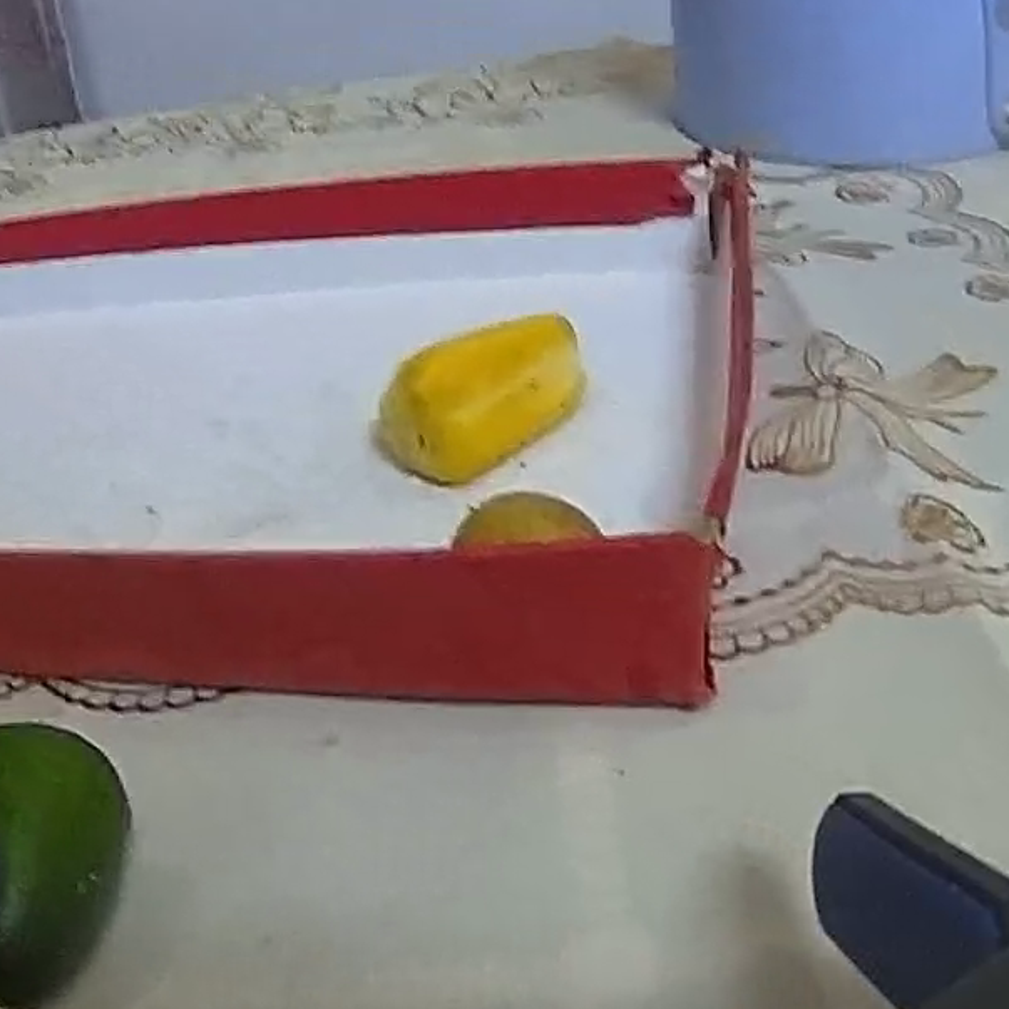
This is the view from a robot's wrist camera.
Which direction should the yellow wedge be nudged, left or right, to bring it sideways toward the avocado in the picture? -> left
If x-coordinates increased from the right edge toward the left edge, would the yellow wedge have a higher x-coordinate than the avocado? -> no
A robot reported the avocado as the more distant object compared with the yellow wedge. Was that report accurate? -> no
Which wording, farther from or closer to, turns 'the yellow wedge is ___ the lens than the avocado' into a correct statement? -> farther from
